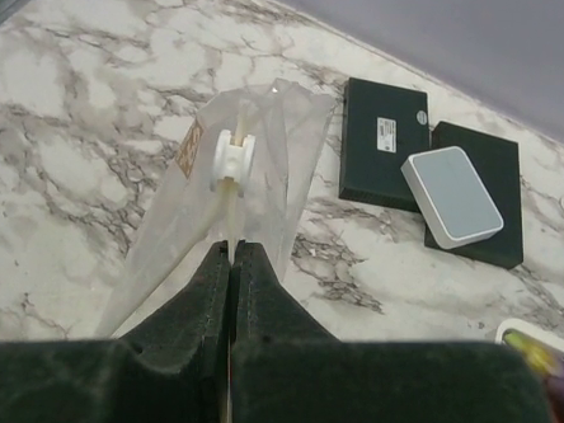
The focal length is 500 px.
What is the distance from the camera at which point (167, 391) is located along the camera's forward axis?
0.044m

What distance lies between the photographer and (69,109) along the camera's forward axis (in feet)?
1.782

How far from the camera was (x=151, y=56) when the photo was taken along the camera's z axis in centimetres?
59.8

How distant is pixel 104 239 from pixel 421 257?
1.075 feet

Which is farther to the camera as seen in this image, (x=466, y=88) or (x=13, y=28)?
(x=466, y=88)

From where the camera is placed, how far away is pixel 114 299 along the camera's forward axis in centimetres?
45.9

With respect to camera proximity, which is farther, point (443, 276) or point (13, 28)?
point (13, 28)

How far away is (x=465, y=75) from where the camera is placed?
651 mm

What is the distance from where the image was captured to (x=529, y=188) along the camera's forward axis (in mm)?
609

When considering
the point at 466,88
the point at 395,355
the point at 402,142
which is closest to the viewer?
the point at 395,355

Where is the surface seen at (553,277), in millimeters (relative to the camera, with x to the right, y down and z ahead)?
(297, 72, 558)

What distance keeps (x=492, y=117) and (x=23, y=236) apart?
22.57 inches

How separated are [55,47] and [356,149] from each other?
0.378 metres

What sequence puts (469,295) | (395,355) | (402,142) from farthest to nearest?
1. (402,142)
2. (469,295)
3. (395,355)

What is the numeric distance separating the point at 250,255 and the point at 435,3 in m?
0.563

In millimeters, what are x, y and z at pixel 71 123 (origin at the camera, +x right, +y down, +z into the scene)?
(-232, -97, 535)

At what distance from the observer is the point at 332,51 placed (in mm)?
654

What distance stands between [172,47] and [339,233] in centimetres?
31.1

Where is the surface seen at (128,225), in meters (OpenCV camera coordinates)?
(-0.154, 0.014, 0.496)

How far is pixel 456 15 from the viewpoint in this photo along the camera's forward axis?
58.9 centimetres

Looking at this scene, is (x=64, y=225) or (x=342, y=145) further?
(x=342, y=145)

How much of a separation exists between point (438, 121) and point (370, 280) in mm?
241

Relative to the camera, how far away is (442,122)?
59.6cm
